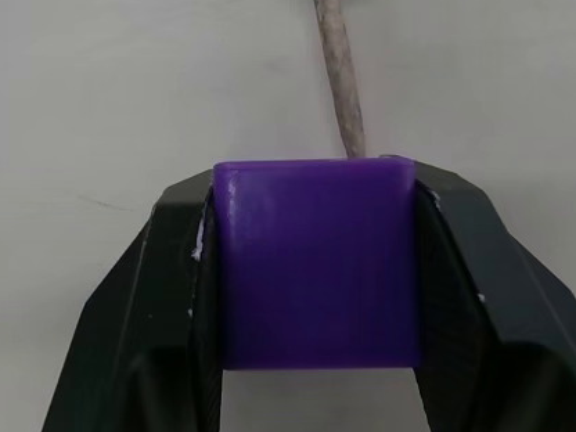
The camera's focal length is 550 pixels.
The distance between the lens and the purple block at column 315, row 234 is 7.7 cm.
A gripper closing on the purple block at column 315, row 234 needs an opening of about 2.7 cm.
